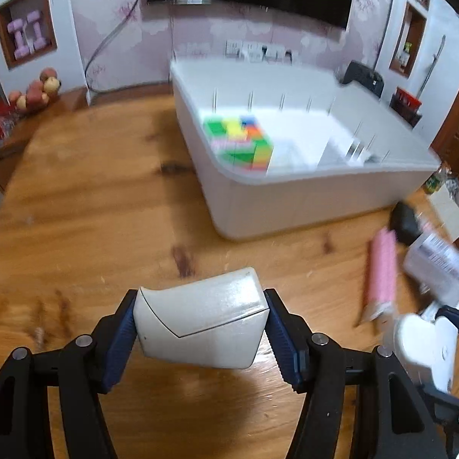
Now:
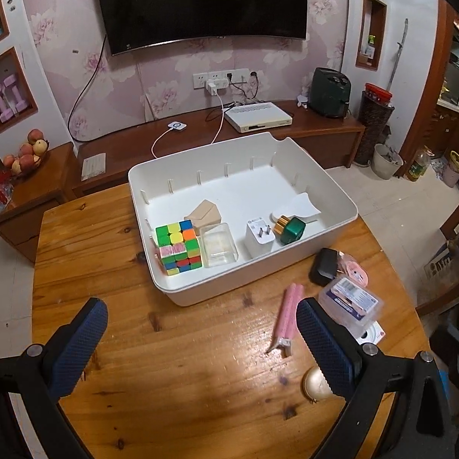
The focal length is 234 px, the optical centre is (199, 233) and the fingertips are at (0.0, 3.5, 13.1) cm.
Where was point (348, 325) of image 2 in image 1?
[445, 291]
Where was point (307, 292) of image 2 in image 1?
[396, 245]
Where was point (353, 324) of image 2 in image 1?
[453, 288]
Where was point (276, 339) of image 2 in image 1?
[370, 304]
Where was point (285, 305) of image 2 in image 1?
[376, 258]
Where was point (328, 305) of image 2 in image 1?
[421, 262]
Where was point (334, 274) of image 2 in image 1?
[418, 231]
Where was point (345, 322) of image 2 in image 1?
[442, 286]
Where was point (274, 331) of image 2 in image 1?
[365, 295]
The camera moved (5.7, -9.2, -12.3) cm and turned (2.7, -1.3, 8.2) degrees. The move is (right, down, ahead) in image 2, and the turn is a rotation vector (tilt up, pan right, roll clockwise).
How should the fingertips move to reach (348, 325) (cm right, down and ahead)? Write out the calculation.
Same point in image 1: (445, 291)
Lens distortion: too large to triangulate
Depth ~ 24.1 cm
Right of the camera ~ 19.3 cm
Down from the camera ~ 11.9 cm
From the fingertips = (right, down, depth) - fingertips = (19.3, 11.9, 24.1) - (0.0, 3.5, 13.1) = (19.3, 8.4, 11.0) cm
Between the fingers? no
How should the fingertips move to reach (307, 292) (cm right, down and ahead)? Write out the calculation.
Same point in image 1: (396, 245)
Lens distortion: too large to triangulate
Depth ~ 31.6 cm
Right of the camera ~ 16.2 cm
Down from the camera ~ 8.7 cm
From the fingertips = (right, down, depth) - fingertips = (16.2, 8.7, 31.6) - (0.0, 3.5, 13.1) = (16.2, 5.2, 18.5) cm
Between the fingers? no
